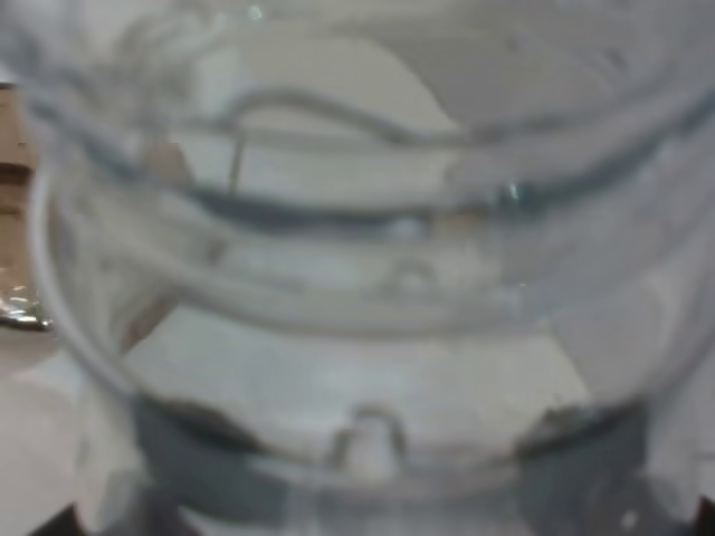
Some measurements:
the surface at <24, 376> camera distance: 25.9 centimetres.
